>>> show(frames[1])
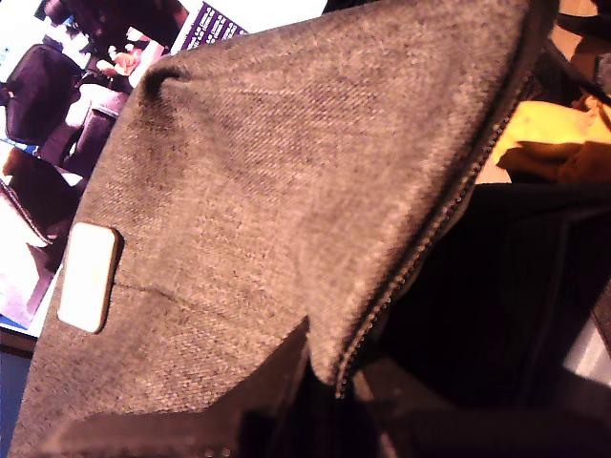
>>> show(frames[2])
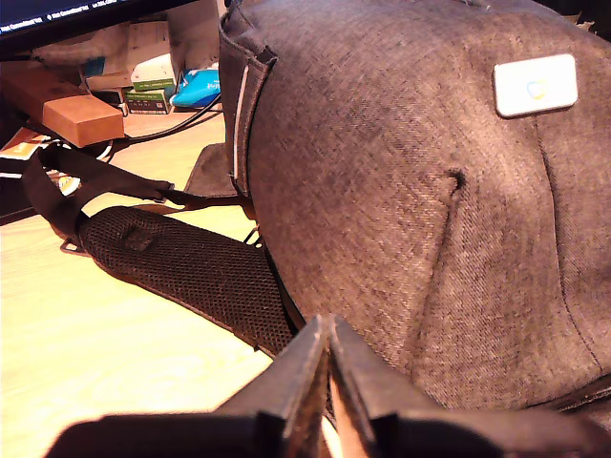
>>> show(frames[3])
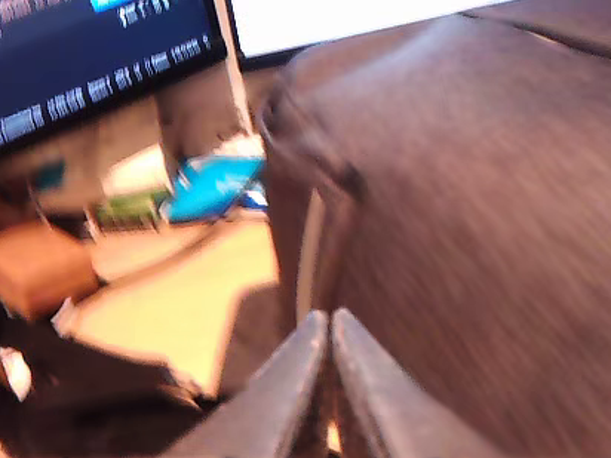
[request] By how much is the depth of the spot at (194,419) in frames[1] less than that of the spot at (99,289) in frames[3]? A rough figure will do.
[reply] 20 inches
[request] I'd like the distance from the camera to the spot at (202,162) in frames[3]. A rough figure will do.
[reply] 26 inches
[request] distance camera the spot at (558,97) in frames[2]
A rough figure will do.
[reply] 9 inches
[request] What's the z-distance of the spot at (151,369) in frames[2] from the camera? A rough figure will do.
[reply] 13 inches
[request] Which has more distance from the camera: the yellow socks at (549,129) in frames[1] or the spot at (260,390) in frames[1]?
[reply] The yellow socks at (549,129) in frames[1]
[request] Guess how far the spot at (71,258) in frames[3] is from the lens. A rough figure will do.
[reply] 21 inches
